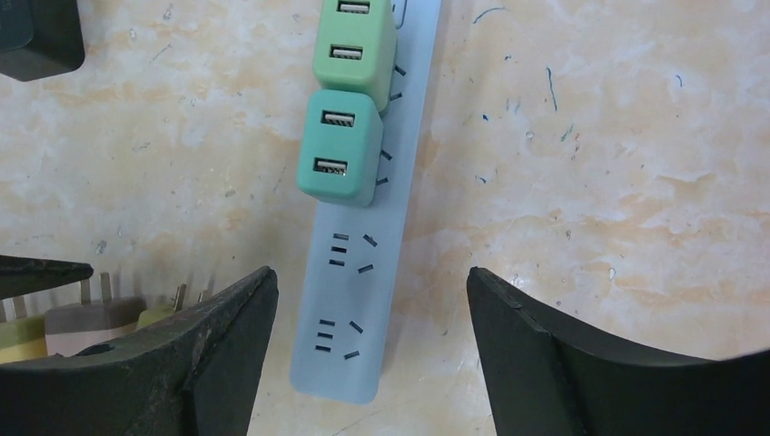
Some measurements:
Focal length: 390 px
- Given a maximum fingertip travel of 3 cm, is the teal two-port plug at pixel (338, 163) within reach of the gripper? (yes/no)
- No.
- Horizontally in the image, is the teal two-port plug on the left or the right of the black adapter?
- Right.
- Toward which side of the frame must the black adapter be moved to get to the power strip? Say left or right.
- Right.
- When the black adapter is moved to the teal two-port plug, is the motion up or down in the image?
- Down.
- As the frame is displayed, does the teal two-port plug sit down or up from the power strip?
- Up.
